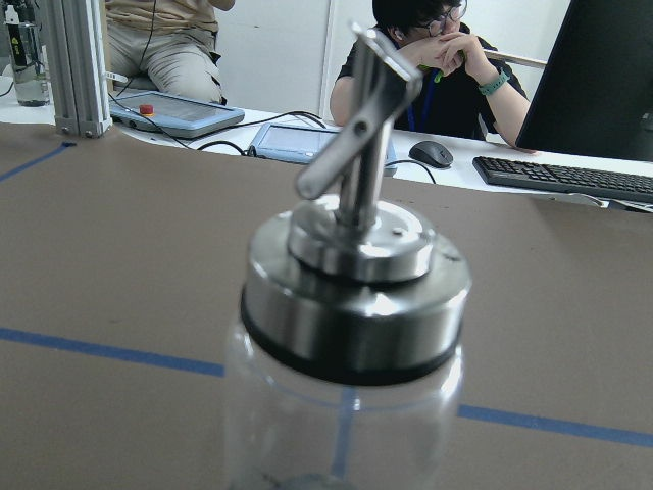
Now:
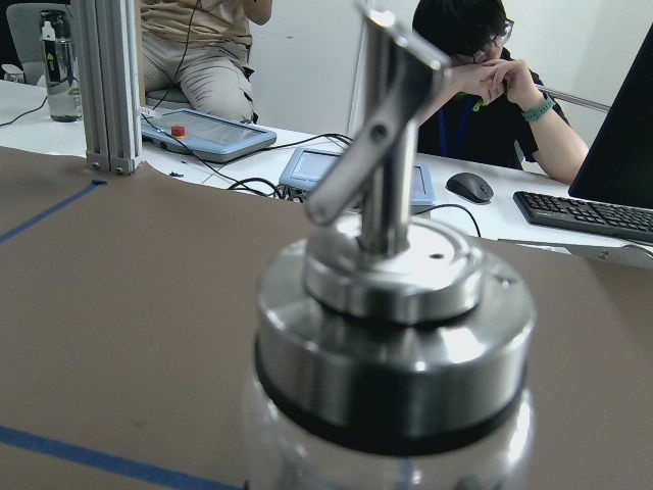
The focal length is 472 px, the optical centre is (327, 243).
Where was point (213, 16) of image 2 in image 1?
[178, 3]
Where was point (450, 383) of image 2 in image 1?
moved
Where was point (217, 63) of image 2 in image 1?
[184, 49]
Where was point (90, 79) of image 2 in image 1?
[55, 44]
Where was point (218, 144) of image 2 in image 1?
[186, 120]
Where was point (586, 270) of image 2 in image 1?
[529, 205]
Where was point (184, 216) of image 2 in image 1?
[152, 170]
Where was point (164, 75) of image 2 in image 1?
[131, 63]
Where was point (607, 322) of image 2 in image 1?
[544, 243]
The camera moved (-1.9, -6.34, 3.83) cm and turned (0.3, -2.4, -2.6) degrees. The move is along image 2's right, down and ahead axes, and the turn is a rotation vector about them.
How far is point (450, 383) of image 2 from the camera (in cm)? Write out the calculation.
In image 1: it moved, so can't triangulate
Estimated depth ≈ 15.8 cm
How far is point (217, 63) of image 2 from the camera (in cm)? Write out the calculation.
In image 1: (184, 49)
Lens distortion: small
Without the rotation = (184, 49) rotated by (-0.3, 2.4, 2.6) degrees = (214, 48)
Disparity in y = 48 - 63 = -15 px
Pixels from centre = 48 - 243 = -195 px
Depth = (focal length * move down - pixels from centre * move ahead) / disparity = (472 * (-6.34) - (-195) * 3.83) / (-15) = (-2992.48 - (-746.85)) / (-15) = -2245.63 / (-15) = 149.7 cm
